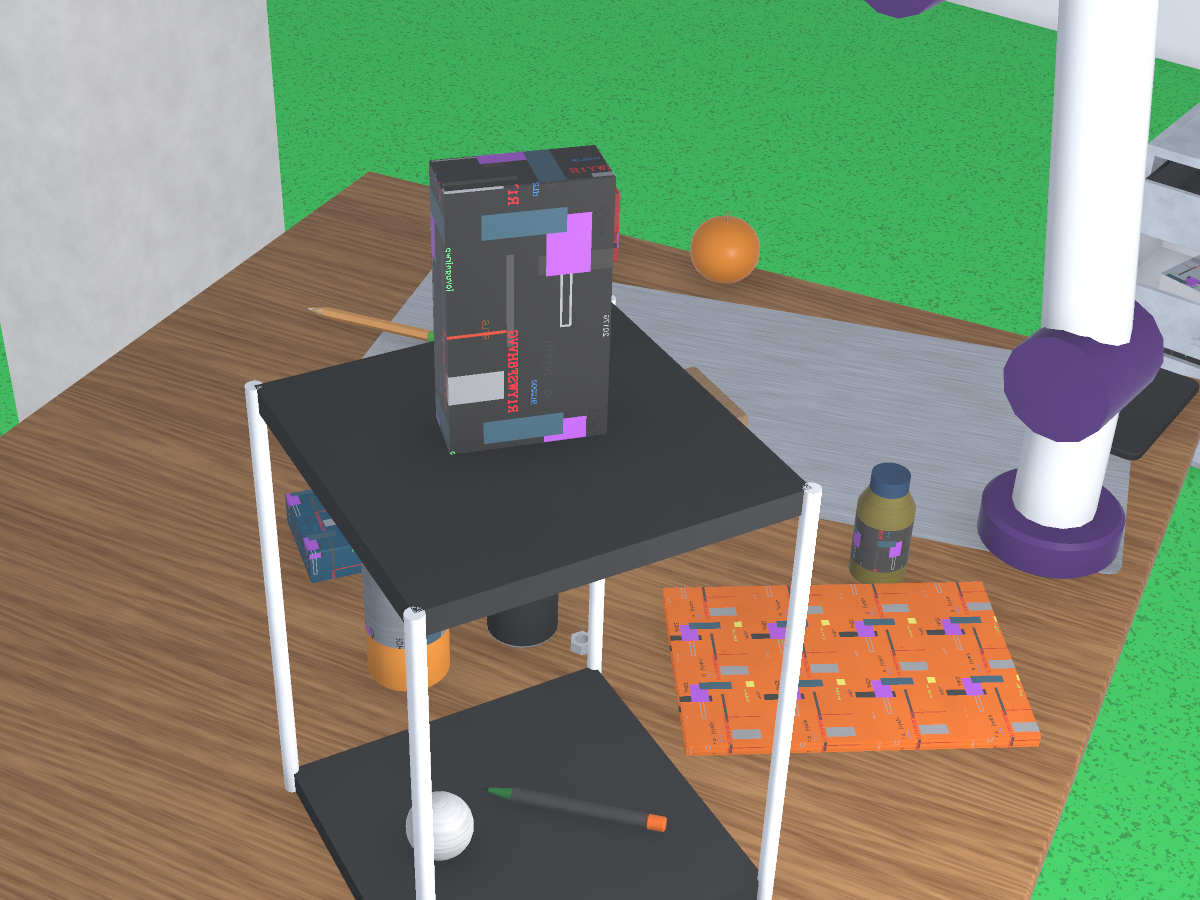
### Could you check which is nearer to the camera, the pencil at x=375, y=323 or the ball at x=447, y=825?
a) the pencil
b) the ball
b

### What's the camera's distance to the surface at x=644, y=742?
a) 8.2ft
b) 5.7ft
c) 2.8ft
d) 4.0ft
d

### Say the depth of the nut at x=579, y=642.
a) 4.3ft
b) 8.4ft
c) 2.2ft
a

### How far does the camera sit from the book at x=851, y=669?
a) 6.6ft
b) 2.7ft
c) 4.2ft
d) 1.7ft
c

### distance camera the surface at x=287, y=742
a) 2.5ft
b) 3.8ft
b

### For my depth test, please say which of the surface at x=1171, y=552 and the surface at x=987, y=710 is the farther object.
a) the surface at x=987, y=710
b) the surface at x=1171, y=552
b

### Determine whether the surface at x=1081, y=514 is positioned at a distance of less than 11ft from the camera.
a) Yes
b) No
a

